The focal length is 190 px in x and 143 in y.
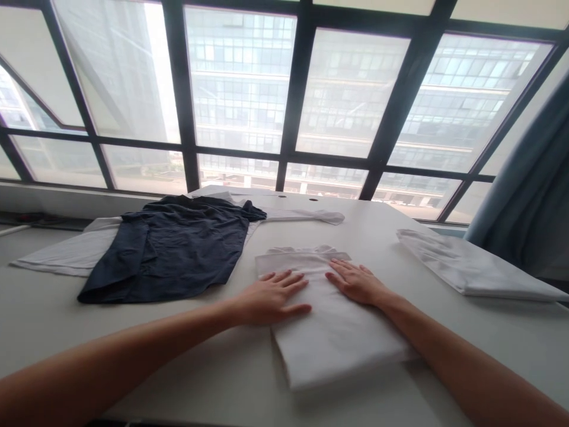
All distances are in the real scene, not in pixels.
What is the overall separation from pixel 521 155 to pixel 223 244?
8.014 ft

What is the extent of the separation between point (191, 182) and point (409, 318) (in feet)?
6.403

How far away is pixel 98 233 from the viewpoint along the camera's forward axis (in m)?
0.545

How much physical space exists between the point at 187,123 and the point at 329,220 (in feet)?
5.068

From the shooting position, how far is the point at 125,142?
1.643 meters

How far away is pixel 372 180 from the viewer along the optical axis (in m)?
1.678

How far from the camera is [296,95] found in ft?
4.635

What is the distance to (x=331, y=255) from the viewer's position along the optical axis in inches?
20.15

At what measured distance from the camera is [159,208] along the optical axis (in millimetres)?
734

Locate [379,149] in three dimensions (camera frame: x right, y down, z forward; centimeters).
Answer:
(79.0, -70.8, 156.8)

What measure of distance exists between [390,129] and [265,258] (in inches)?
66.95

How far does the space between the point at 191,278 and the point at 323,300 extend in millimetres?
272

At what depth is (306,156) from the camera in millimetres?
1628

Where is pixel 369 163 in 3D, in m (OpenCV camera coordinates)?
(0.727, -0.572, 1.618)

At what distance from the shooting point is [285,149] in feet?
5.214

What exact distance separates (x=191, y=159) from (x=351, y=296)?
1.824 m

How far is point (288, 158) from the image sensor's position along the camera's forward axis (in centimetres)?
160.1

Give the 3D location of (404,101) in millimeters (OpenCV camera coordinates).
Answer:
(887, -1098, 1399)
